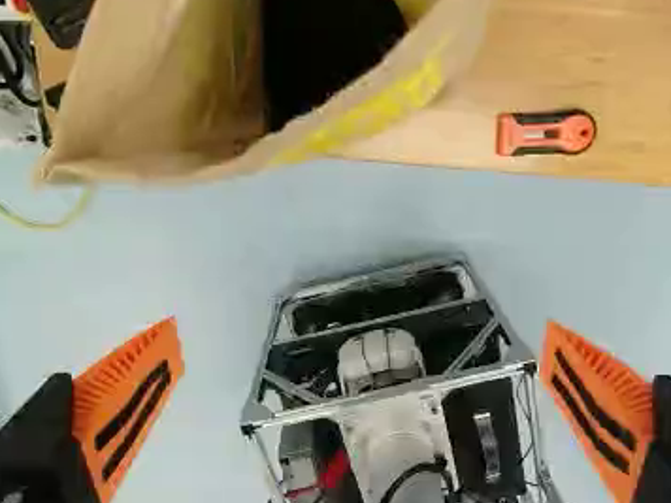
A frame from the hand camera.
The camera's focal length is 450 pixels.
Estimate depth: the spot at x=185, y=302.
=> 4.5 feet
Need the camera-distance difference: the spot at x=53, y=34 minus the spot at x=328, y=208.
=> -2.6 feet
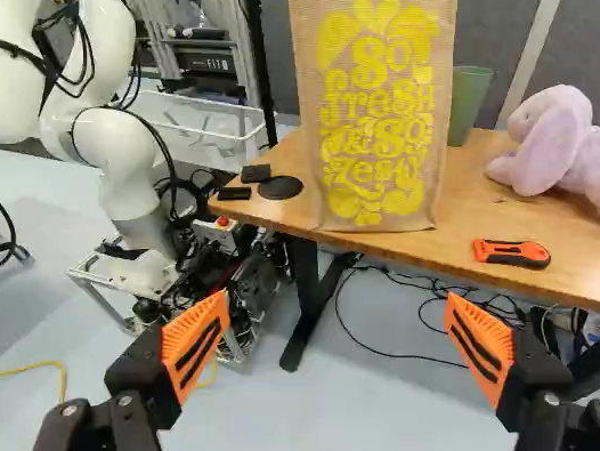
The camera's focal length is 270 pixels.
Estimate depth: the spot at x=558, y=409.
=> 0.3 feet
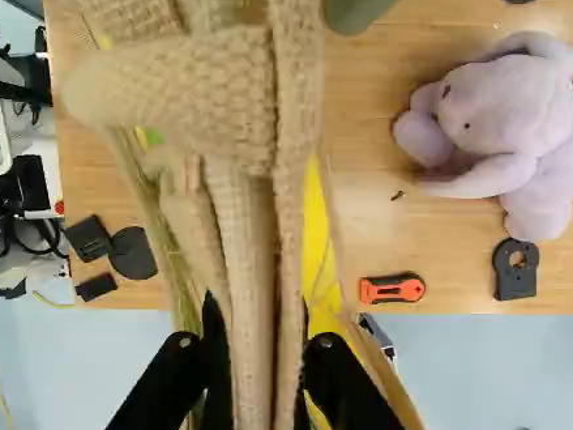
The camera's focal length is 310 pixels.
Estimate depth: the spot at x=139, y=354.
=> 4.2 feet
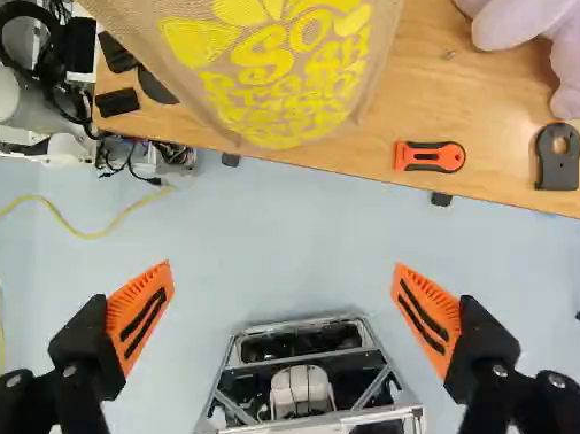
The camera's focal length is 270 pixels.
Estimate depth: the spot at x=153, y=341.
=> 3.9 feet
